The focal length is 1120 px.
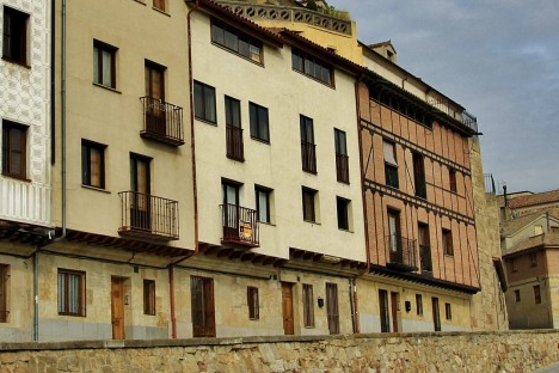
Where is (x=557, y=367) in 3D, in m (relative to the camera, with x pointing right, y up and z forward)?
(10.84, -7.04, 45.07)

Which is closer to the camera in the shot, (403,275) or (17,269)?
(17,269)

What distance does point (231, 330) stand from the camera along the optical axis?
3470cm

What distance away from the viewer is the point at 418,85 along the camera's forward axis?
52794mm

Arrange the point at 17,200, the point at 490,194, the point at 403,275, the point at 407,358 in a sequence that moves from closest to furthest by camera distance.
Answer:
1. the point at 17,200
2. the point at 407,358
3. the point at 403,275
4. the point at 490,194

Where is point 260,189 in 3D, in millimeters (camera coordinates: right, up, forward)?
(-623, -93, 37340)

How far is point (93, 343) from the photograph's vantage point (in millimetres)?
22091

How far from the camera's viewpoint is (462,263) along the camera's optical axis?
5190cm

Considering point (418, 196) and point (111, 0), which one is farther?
point (418, 196)

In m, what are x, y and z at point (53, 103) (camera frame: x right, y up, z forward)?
(-5.84, 2.14, 28.51)

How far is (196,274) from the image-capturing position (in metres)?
33.5

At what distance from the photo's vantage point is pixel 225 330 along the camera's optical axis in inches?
1355

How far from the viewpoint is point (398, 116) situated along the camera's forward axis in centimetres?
4778

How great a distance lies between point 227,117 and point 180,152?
11.0 feet

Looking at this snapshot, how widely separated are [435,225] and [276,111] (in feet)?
43.8

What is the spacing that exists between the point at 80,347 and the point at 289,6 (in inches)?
1337

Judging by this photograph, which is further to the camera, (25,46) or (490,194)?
(490,194)

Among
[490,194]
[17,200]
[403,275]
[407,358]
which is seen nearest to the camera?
[17,200]

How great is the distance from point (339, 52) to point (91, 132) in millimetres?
20592

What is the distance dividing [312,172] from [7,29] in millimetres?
15405

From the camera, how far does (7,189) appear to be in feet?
87.6

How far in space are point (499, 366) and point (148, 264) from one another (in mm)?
16169

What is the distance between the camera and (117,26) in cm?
3132
